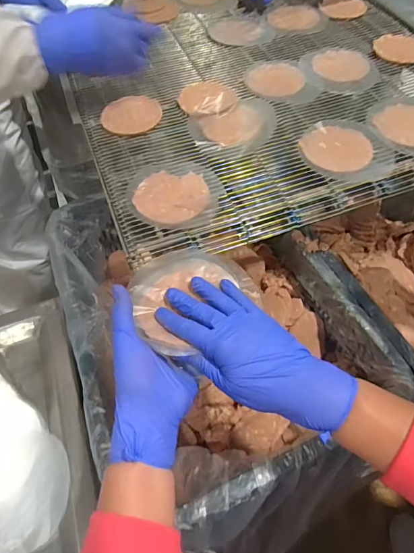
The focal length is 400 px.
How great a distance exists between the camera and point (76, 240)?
648 mm

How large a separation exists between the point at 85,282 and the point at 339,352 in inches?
15.30

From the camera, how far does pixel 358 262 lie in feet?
2.31

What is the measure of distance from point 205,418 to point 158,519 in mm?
251

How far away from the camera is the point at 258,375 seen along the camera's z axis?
1.097 feet

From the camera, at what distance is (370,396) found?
0.33m

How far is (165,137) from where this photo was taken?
1.800 ft

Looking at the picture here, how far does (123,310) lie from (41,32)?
14.12 inches

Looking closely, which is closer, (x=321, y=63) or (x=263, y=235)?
(x=263, y=235)

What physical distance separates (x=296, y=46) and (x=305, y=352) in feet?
1.84

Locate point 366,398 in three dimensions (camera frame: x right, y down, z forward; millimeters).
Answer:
(126, 95, 324)

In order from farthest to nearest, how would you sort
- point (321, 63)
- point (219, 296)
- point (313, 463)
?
1. point (321, 63)
2. point (313, 463)
3. point (219, 296)

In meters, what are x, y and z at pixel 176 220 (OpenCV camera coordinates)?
(-0.035, -0.066, 0.462)

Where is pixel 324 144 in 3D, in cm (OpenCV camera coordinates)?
(15.7, -17.6, 52.4)

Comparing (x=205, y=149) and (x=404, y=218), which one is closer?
(x=205, y=149)

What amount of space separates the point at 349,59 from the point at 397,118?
0.493 feet

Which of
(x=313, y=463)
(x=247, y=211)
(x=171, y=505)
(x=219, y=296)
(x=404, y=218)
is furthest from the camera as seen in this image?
(x=404, y=218)

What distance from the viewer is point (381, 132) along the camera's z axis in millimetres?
541

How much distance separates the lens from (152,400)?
1.112ft

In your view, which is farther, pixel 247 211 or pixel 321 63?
pixel 321 63

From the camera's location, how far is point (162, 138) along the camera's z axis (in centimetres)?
54.8

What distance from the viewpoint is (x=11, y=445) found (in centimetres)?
50.2

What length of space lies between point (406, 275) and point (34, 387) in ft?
1.98
